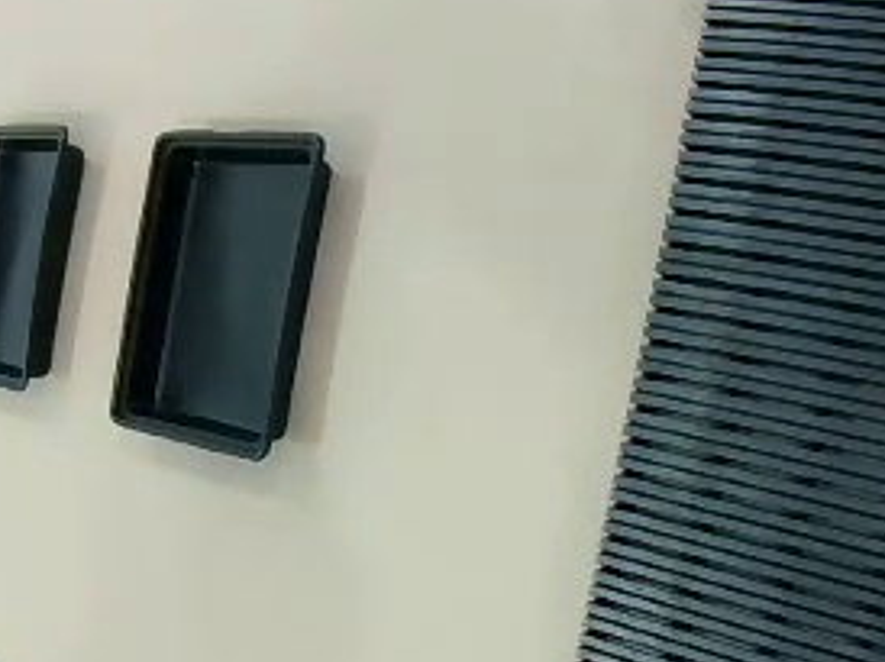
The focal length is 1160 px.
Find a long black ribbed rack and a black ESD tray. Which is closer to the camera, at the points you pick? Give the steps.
Long black ribbed rack: at (825, 418), depth ≈ 49.7 cm
Black ESD tray: at (234, 201), depth ≈ 70.4 cm
Compare the depths: 49.7 < 70.4
Closer: long black ribbed rack
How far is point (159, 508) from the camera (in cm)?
73.6
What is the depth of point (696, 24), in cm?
54.7
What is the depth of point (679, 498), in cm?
53.4
